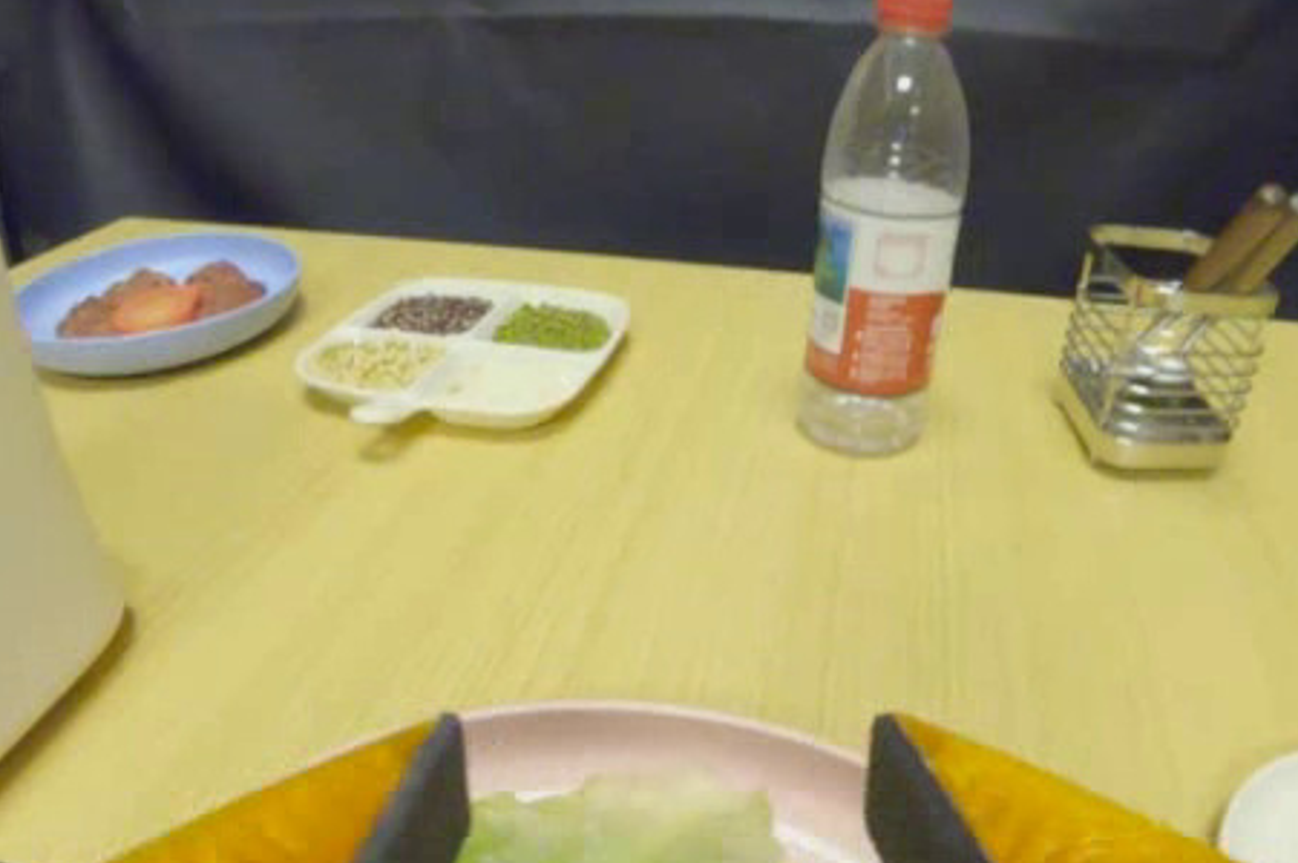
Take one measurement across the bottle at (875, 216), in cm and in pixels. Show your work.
Physical span: about 6.0 cm
Endpoints: (821, 209), (958, 229)
Span in pixels = sqrt((958 - 821)^2 + (229 - 209)^2) = 138 px
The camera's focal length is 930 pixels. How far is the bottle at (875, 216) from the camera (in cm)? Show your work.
Depth = focal length * physical span / span in pixels = 930 * 6.0 / 138 = 40.4 cm
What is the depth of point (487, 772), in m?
0.22
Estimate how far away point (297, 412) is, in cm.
43.6
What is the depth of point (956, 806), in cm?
11.0
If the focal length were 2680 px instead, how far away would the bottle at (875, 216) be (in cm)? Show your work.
Depth = focal length * physical span / span in pixels = 2680 * 6.0 / 138 = 116.5 cm
